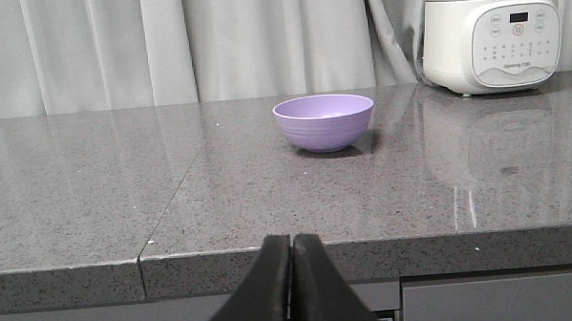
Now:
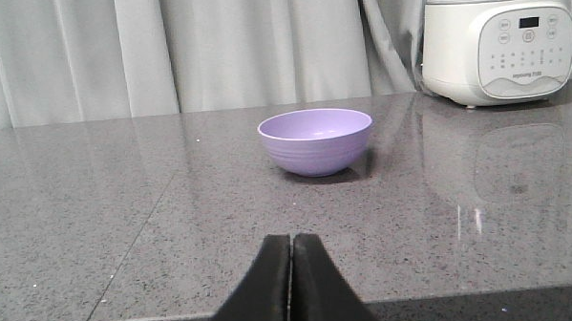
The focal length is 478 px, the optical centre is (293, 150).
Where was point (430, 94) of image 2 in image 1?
[430, 84]
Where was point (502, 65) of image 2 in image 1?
[494, 56]
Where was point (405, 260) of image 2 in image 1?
[397, 212]
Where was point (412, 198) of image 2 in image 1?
[406, 168]
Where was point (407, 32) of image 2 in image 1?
[409, 27]
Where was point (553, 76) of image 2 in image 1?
[541, 67]
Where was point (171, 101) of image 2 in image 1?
[191, 90]
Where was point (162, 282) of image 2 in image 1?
[197, 228]
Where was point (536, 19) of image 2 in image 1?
[525, 14]
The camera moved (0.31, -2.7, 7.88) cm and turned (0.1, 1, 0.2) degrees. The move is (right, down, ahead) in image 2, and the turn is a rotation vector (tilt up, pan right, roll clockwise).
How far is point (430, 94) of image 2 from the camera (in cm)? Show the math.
Match in image 1: (430, 84)
Lens distortion: small
Without the rotation = (430, 84) rotated by (-0.1, -1, -0.2) degrees = (421, 85)
Shift in x = 421 − 430 = -9 px, too small to triangulate
Depth by eye ≈ 90.8 cm
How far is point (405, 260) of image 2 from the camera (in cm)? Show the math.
Match in image 1: (397, 212)
Lens distortion: small
Without the rotation = (397, 212) rotated by (-0.1, -1, -0.2) degrees = (389, 212)
Shift in y = 212 − 260 = -48 px
Pixels from centre = 212 − 150 = 62 px
Depth = (focal length × move down − pixels from centre × move ahead) ÷ shift = (478 × (-2.7) − 62 × 7.88) ÷ (-48) = (-1290.6 − 488.56) ÷ (-48) = -1779.16 ÷ (-48) = 37.1 cm
